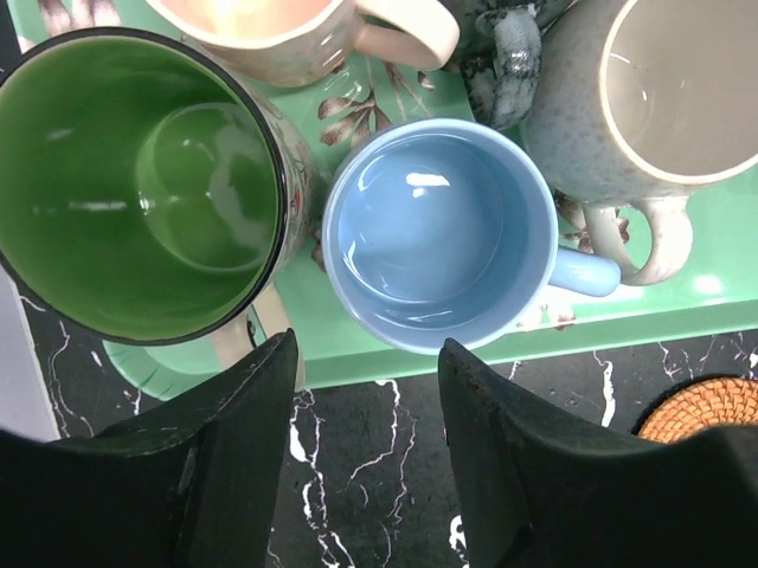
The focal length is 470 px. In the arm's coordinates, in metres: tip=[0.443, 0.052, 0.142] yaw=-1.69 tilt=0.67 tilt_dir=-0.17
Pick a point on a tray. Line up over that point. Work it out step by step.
Tray: pixel (700, 284)
Spot straight below the gripper: (362, 316)
Offset right in the image ≈ 0.201 m
Offset up in the image ≈ -0.003 m
Image right, in the arm's axes = (cos(yaw), sin(yaw)) = (cos(-1.69), sin(-1.69)) = (-0.119, -0.993)
Image up, in the arm's axes = (-sin(yaw), cos(yaw)) = (0.993, -0.119)
Move = offset right × image right + offset up × image up = 0.201 × (-0.119, -0.993) + (-0.003) × (0.993, -0.119) = (-0.027, -0.199) m
New position = tip + move = (0.443, 0.052) + (-0.027, -0.199) = (0.416, -0.147) m
Distance to move = √((-0.027)² + (-0.199)²) = 0.201 m
Lined up to begin with (within 0.02 m)? 0.201 ≥ 0.02, so no
